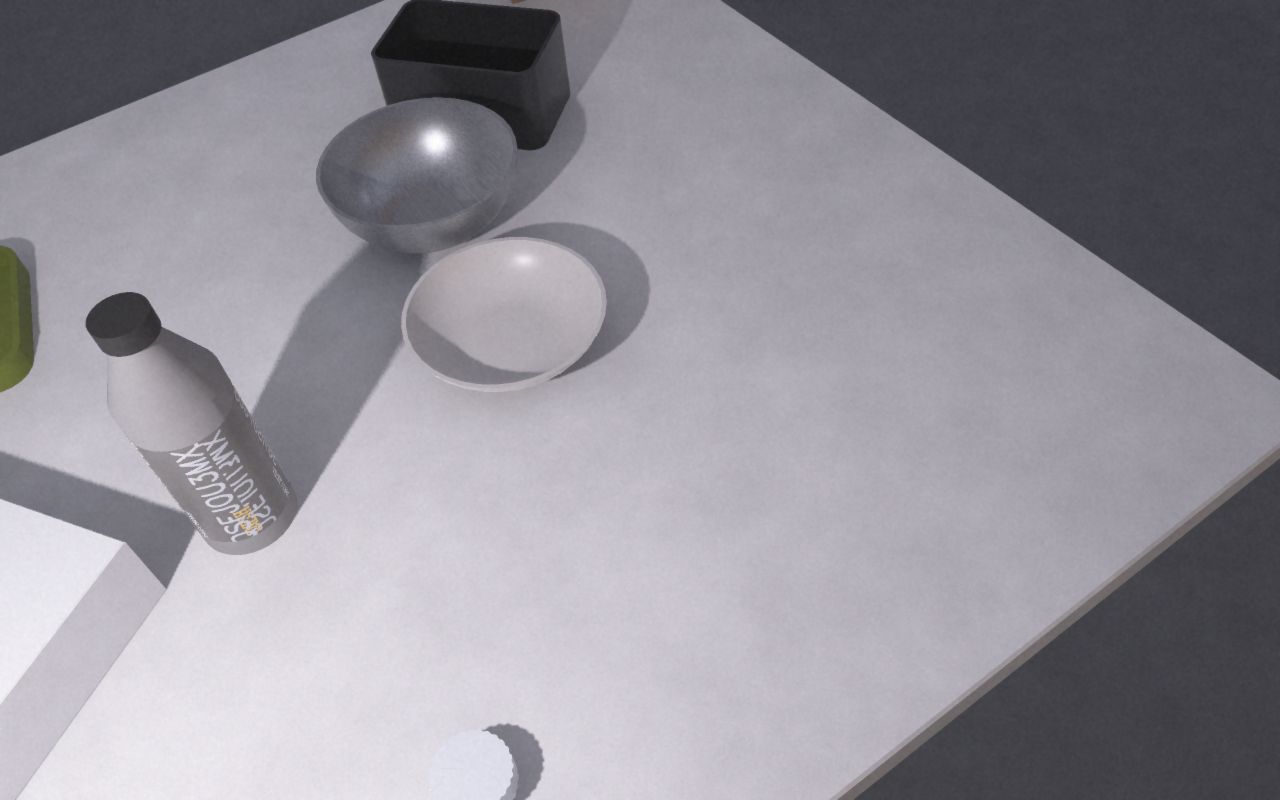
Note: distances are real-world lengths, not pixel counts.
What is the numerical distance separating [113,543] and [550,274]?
0.318 meters

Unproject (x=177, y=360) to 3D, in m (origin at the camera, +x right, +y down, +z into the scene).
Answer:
(-0.227, -0.019, 0.517)

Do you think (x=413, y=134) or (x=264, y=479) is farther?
(x=413, y=134)

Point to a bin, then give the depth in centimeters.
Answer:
(483, 48), 87.0 centimeters

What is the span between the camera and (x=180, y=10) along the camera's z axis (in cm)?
221.4

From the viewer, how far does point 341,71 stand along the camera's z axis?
3.006ft

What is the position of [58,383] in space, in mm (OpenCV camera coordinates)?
(-393, -11, 710)

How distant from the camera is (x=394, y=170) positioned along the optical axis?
0.803m

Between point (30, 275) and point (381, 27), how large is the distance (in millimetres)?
372

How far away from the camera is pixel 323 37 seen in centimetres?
95.1

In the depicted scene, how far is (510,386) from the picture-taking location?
0.643 m

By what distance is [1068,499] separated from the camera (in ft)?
1.986

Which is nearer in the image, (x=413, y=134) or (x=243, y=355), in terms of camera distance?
(x=243, y=355)

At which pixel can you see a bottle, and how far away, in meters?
[191, 428], 0.529 meters

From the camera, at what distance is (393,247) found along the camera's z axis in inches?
28.60

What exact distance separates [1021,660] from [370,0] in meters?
2.044

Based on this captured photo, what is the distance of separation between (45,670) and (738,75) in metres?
0.657

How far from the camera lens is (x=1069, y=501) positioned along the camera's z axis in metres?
0.604

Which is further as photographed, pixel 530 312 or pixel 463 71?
pixel 463 71
